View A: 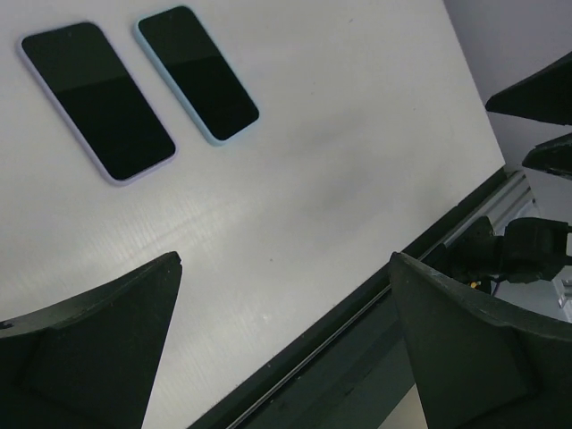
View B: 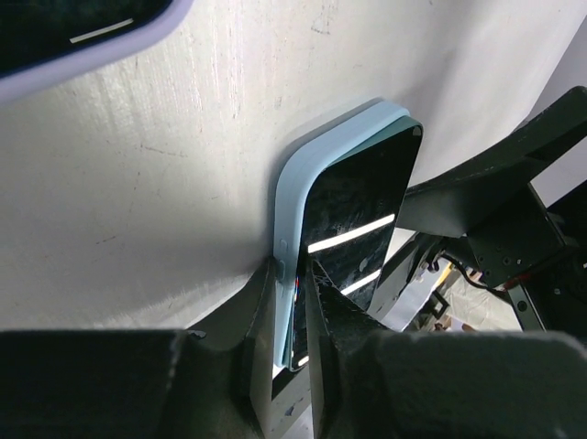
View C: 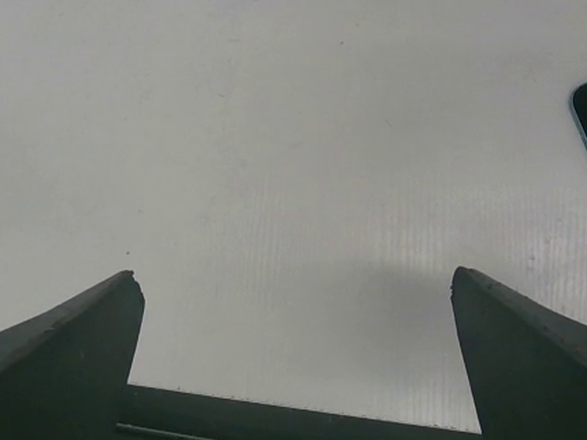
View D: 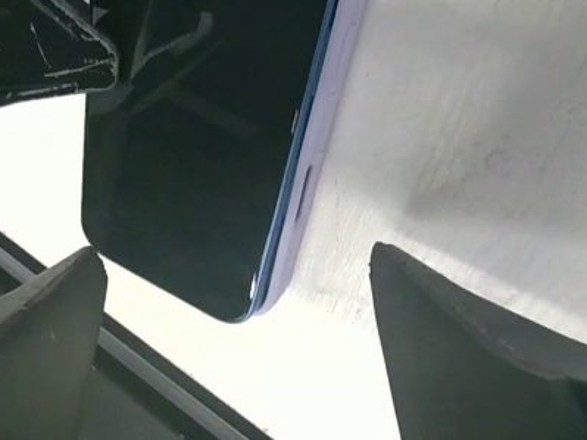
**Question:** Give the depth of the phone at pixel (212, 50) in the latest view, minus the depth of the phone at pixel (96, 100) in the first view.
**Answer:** -16.4 centimeters

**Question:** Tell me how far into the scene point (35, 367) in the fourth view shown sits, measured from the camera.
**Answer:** 9.6 centimeters

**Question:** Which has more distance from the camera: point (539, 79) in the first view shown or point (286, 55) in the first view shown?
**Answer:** point (286, 55) in the first view shown

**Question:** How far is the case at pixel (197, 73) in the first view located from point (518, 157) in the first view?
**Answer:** 69.2 centimeters

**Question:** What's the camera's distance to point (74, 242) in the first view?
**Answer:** 30.1 centimeters

